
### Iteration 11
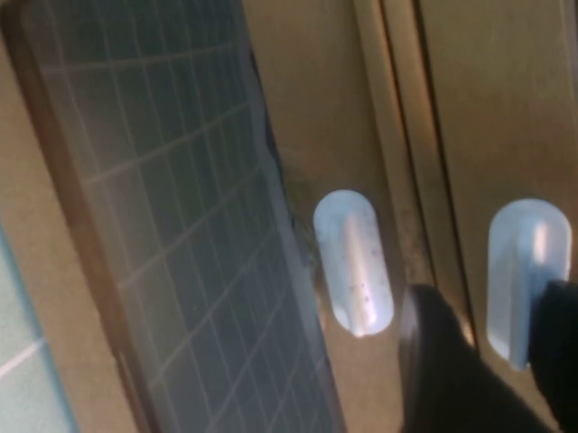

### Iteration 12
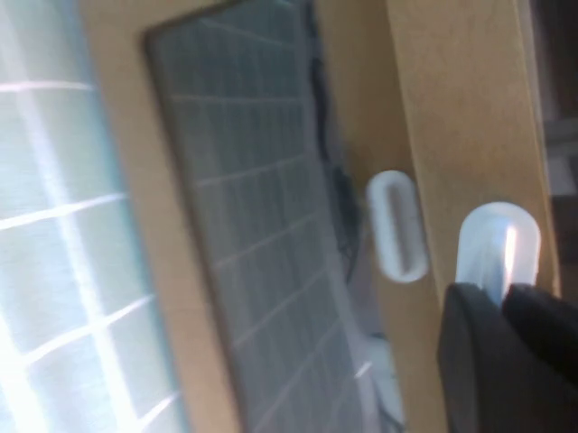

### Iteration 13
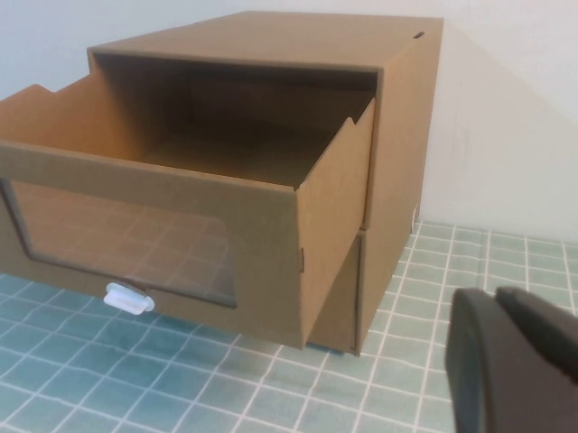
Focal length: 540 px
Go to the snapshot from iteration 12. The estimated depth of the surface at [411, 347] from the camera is 0.194 meters.
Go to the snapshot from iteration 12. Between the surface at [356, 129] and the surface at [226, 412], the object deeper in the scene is the surface at [226, 412].
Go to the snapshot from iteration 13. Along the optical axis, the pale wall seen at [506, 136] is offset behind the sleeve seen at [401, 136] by 0.180 meters.
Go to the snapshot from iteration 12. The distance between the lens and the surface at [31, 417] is 0.203 meters.
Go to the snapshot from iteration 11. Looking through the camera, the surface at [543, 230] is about 0.111 meters away.
